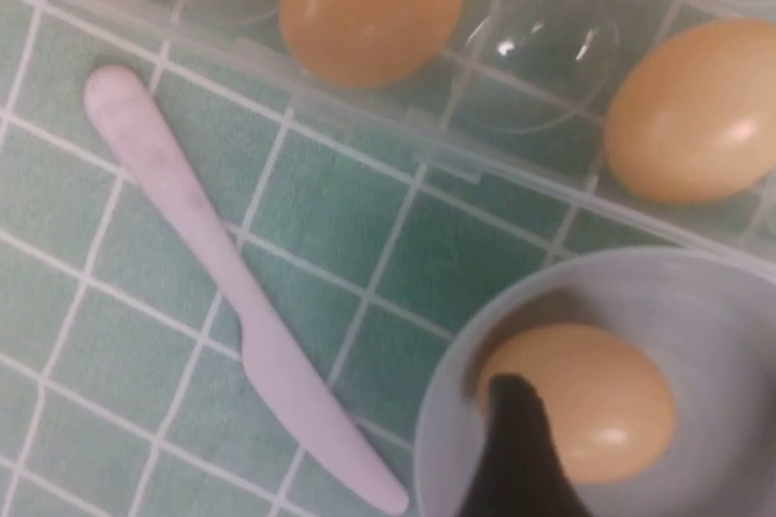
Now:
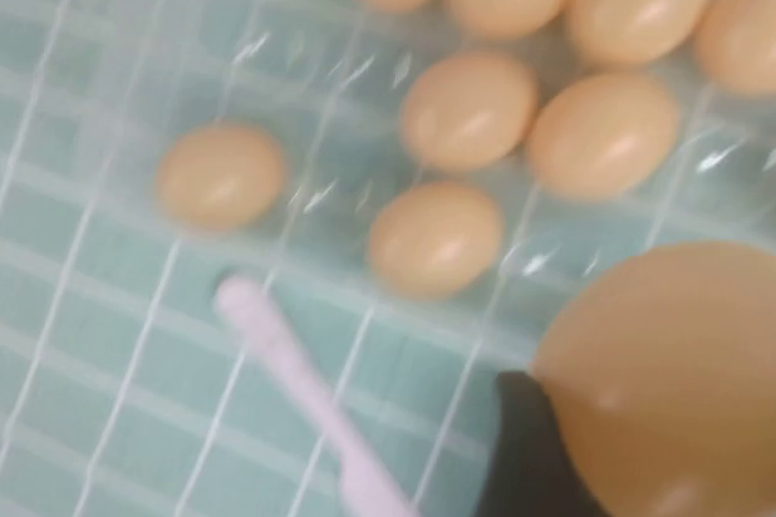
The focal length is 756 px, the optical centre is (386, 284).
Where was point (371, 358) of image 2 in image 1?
[281, 186]
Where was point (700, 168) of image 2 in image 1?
out of view
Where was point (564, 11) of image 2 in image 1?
out of view
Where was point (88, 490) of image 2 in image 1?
out of view
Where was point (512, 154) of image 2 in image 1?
out of view
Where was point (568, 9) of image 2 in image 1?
out of view
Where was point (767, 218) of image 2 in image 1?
out of view
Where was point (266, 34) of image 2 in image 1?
out of view
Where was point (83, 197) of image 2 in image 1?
out of view
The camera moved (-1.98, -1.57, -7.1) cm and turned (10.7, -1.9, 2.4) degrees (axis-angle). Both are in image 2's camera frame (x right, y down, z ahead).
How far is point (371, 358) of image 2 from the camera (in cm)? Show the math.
In image 1: (281, 186)
Lens distortion: small
Without the rotation = (281, 186) rotated by (-10.7, 1.9, -2.4) degrees = (306, 332)
Shift in x = 306 - 371 = -65 px
Pixels from centre = 306 - 386 = -80 px
Depth = (focal length × move right - pixels from centre × move ahead) / shift = (756 × (-1.98) - (-80) × (-7.1)) / (-65) = (-1496.88 - 568) / (-65) = -2064.88 / (-65) = 31.8 cm
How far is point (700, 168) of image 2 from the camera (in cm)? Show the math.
In image 1: out of view, so can't triangulate
Depth ≈ 29.2 cm
